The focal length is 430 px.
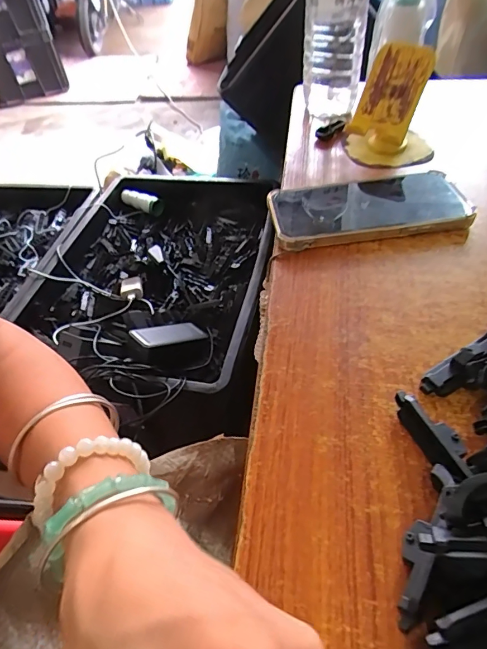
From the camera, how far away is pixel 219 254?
2.999 ft

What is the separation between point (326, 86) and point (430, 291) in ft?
1.061

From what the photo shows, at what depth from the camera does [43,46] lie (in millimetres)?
2244

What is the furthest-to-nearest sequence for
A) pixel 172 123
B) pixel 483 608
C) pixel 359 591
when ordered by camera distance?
pixel 172 123 → pixel 359 591 → pixel 483 608

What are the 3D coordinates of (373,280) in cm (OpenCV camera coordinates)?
(10.2, -3.5, 33.9)

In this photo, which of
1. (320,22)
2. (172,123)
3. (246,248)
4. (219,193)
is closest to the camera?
(320,22)

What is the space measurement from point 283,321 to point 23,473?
0.185 metres

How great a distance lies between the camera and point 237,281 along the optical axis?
857 mm

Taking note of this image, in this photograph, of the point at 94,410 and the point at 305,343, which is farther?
the point at 305,343

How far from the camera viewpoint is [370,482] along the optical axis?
9.12 inches

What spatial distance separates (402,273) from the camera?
1.124 ft

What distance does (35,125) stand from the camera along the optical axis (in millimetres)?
2171

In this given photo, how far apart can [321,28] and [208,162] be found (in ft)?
3.285

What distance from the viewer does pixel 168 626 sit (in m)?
0.110

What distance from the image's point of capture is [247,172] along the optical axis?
1085 mm

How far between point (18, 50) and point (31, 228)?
5.968 ft

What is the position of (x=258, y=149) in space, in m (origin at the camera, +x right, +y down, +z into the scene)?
(0.036, -0.419, 1.042)

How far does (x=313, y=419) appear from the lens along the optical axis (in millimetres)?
258

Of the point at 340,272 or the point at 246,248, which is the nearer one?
the point at 340,272

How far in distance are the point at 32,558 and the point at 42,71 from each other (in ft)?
9.028

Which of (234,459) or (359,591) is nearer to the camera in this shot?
(359,591)

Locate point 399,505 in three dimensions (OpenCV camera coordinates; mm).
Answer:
(80, 93, 223)

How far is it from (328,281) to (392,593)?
0.696 feet
